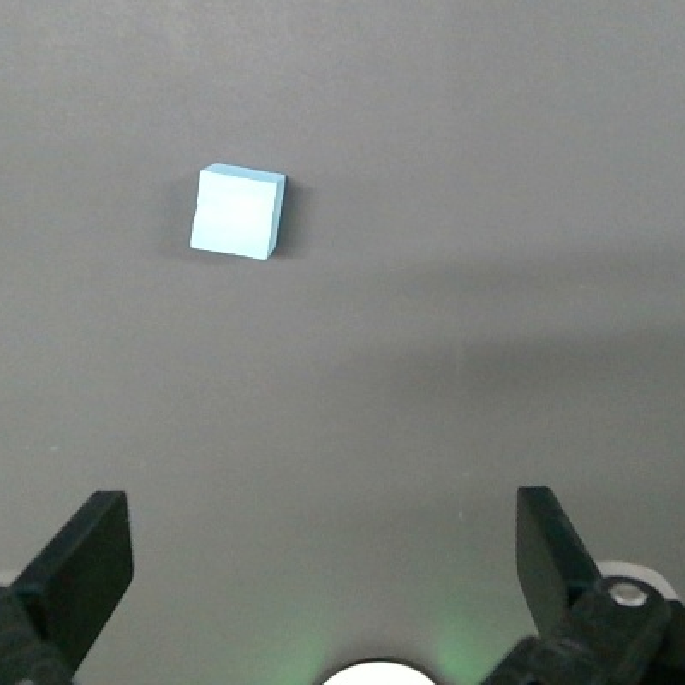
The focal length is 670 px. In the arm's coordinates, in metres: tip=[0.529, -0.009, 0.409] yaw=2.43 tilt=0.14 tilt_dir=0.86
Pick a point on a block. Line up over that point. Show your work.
Block: at (238, 201)
Going straight down, the gripper lands at: (355, 242)
Error right in the image ~ -0.085 m
Error up in the image ~ 0.045 m
Image right, in the arm's axes = (cos(yaw), sin(yaw)) = (cos(2.43), sin(2.43)) = (-0.757, 0.653)
Image up, in the arm's axes = (-sin(yaw), cos(yaw)) = (-0.653, -0.757)
Move = error right * image right + error up * image up = -0.085 * (-0.757, 0.653) + 0.045 * (-0.653, -0.757) = (0.035, -0.090) m
Goal = tip + move = (0.529, -0.009) + (0.035, -0.090) = (0.564, -0.099) m
Length of the move = sqrt(0.035**2 + (-0.090)**2) = 0.097 m
Lined up already (within 0.02 m)? 0.097 >= 0.02, so no
